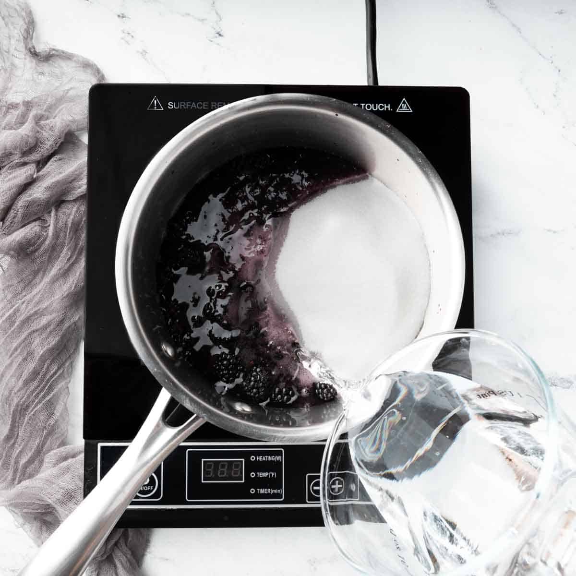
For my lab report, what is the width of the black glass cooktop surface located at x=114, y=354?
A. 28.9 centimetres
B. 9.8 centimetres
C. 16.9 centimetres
A
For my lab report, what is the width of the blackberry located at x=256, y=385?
2.0 centimetres
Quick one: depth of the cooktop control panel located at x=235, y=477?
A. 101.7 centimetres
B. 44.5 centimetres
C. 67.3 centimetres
C
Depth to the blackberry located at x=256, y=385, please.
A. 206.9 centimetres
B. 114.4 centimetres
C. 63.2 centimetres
C
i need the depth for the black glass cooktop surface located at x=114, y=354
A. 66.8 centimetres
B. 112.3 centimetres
A
